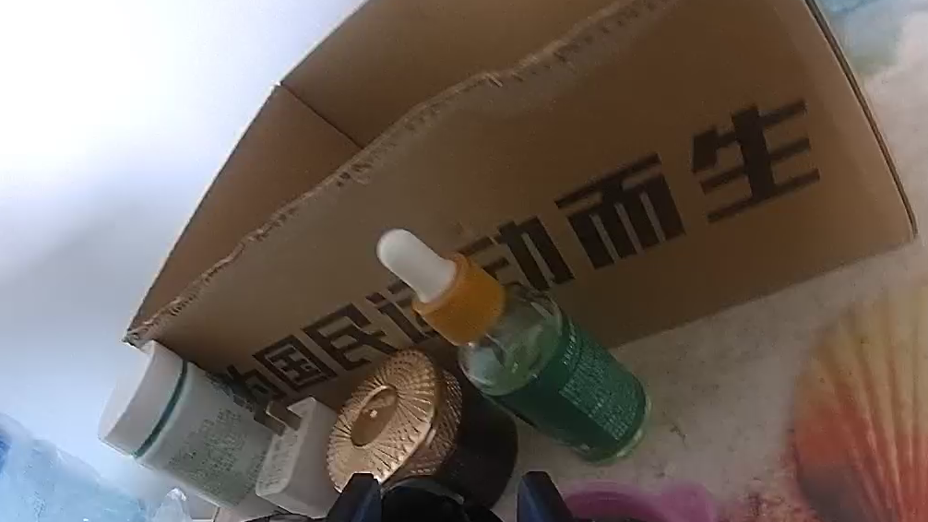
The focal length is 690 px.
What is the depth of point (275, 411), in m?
0.264
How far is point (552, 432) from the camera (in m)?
0.198
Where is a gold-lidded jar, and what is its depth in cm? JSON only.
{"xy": [410, 422], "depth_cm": 21.9}
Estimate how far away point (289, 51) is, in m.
1.183
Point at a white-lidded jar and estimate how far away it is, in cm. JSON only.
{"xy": [170, 414], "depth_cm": 26.8}
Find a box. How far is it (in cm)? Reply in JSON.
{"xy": [605, 94], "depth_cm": 14.7}
